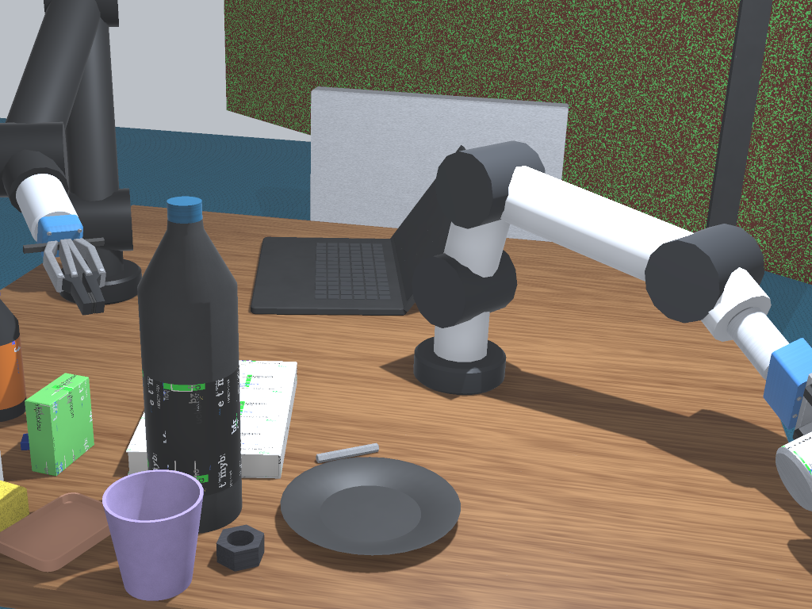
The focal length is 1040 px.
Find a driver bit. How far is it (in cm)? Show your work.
Position in the image: (347, 453)
Opposite edges: (316, 458), (378, 447)
Span in the image = √((378 − 316)² + (458 − 447)²) = 63 px
Real span ≈ 7.0 cm
Distance = focal length × real span ÷ span in the image = 1040 × 7.0 ÷ 63 = 115.6 cm
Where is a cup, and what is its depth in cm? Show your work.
Position in the image: (158, 543)
Opposite edges: (146, 471), (177, 595)
Span in the image = √((177 − 146)² + (595 − 471)²) = 128 px
Real span ≈ 11.0 cm
Distance = focal length × real span ÷ span in the image = 1040 × 11.0 ÷ 128 = 89.4 cm
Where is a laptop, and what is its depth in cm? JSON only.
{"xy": [350, 268], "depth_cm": 165.0}
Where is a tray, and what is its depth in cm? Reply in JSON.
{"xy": [56, 532], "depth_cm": 96.1}
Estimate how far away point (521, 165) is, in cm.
118.1
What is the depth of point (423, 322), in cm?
148.3
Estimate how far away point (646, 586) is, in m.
0.925
